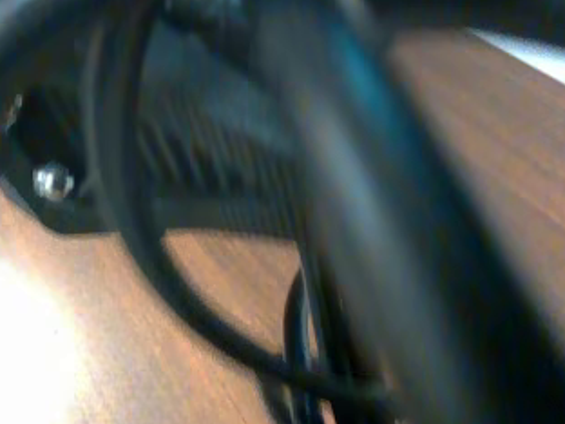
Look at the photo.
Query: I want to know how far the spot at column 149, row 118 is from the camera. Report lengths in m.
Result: 0.079 m.
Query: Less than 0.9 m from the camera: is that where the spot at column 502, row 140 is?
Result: Yes.
